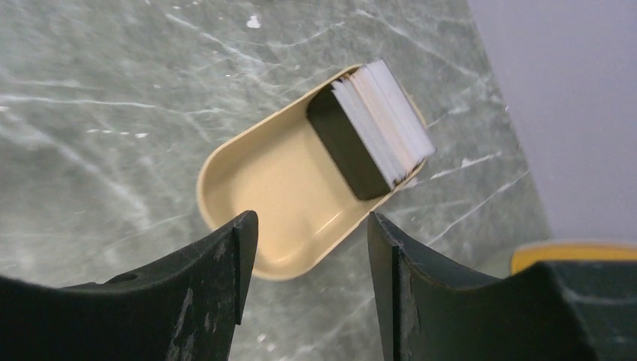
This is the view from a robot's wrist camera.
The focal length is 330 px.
- Find the distance between the spot at <213, 141> and the camera. I need it in cm. Number only.
= 25.6
- In this picture, how far from the camera is the spot at <22, 131>, in cm? Number only.
= 21.1
- How far is the spot at <524, 52> from me, looking through this camera, in cm? Number only.
= 35.6
- Is the spot at <69, 155> further back in the scene than the spot at <522, 148>?
= Nope
- Depth estimate for the spot at <164, 244>, please. I need it in cm. Number only.
= 23.0
